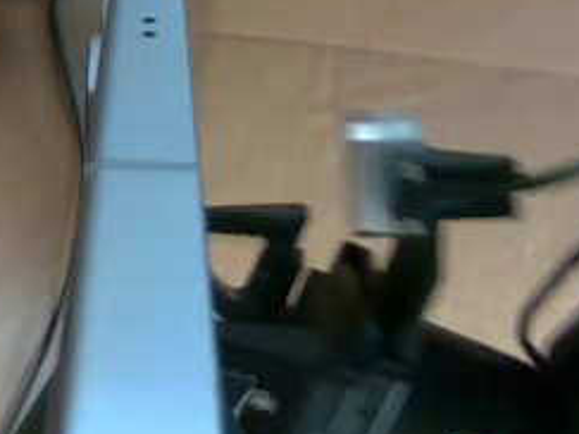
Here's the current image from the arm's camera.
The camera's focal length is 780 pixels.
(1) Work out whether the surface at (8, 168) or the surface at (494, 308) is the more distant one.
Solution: the surface at (494, 308)
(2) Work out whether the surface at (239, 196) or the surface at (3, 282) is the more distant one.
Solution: the surface at (239, 196)
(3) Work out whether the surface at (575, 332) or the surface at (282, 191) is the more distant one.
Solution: the surface at (282, 191)
